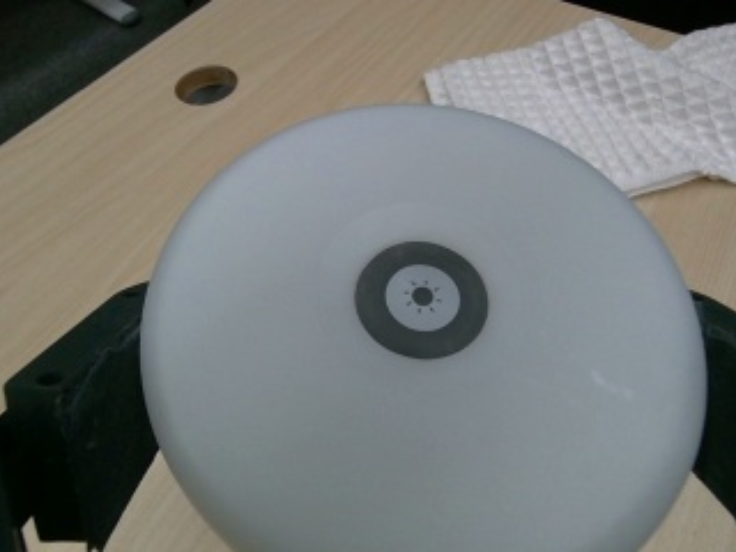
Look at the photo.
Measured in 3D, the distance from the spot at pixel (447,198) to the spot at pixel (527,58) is 349 millimeters.
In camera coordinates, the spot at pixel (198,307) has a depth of 64 millimeters.
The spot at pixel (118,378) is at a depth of 69 millimeters.
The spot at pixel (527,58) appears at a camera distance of 368 millimeters.
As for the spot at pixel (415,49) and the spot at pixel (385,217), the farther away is the spot at pixel (415,49).
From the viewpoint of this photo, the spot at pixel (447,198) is 70 millimeters away.
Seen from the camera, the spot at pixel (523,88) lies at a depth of 358 millimeters.
